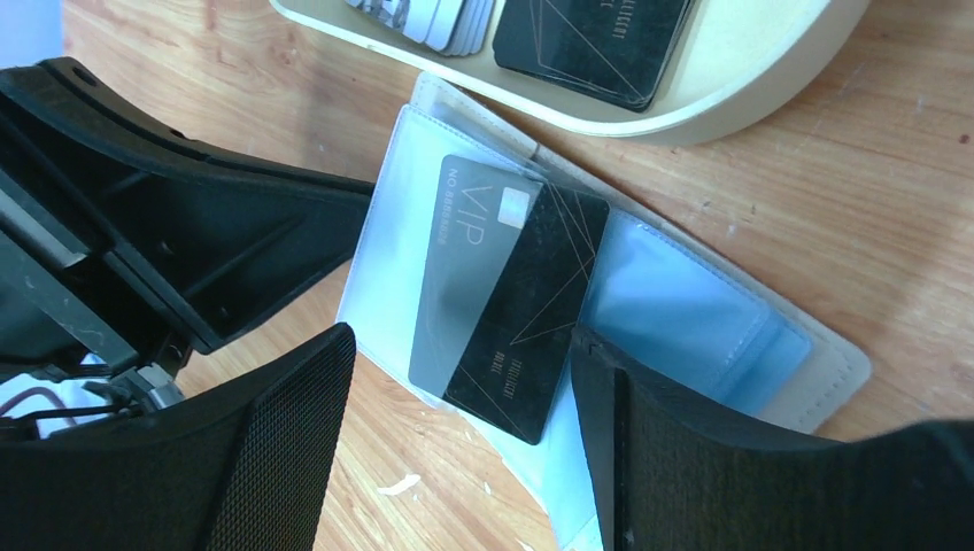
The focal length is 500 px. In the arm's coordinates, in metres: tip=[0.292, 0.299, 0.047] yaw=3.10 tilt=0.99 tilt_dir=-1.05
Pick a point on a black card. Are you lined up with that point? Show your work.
Black card: pixel (516, 235)
Spot straight below the gripper: (493, 330)
Gap right in the image ≈ 0.011 m
Gap up in the image ≈ 0.030 m
Image right, in the arm's axes = (cos(yaw), sin(yaw)) = (cos(3.10), sin(3.10)) = (-0.999, 0.042)
Image up, in the arm's axes = (-sin(yaw), cos(yaw)) = (-0.042, -0.999)
Move = gap right × image right + gap up × image up = 0.011 × (-0.999, 0.042) + 0.030 × (-0.042, -0.999) = (-0.012, -0.030) m
Target = tip + move = (0.292, 0.299) + (-0.012, -0.030) = (0.280, 0.269) m
Distance to move = √((-0.012)² + (-0.030)²) = 0.032 m
Lined up (within 0.02 m)? 0.032 ≥ 0.02, so no
